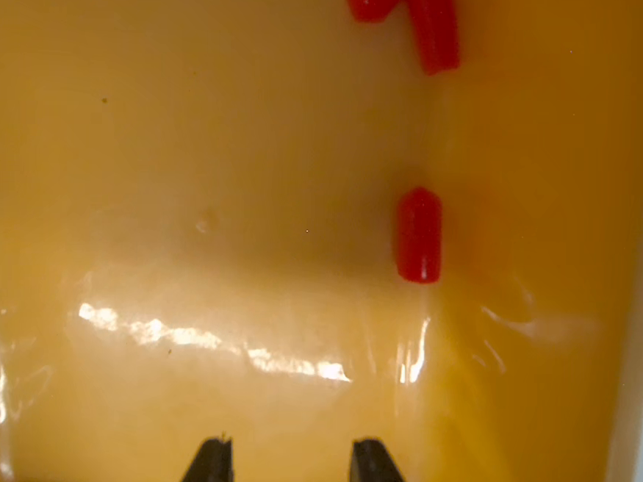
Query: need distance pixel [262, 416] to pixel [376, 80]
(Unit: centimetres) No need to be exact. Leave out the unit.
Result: 10
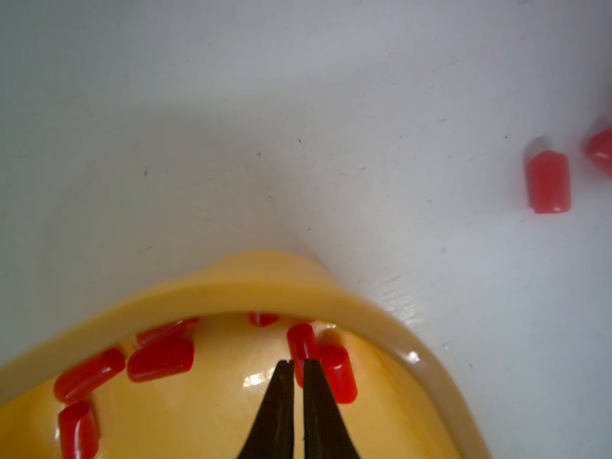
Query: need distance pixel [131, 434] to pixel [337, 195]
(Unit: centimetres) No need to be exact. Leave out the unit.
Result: 14
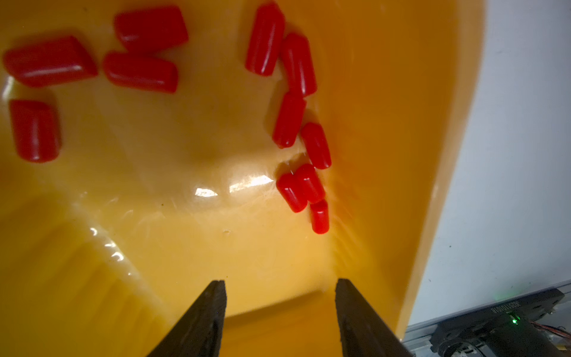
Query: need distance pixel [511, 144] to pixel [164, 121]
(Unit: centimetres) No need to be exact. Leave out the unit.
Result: 23
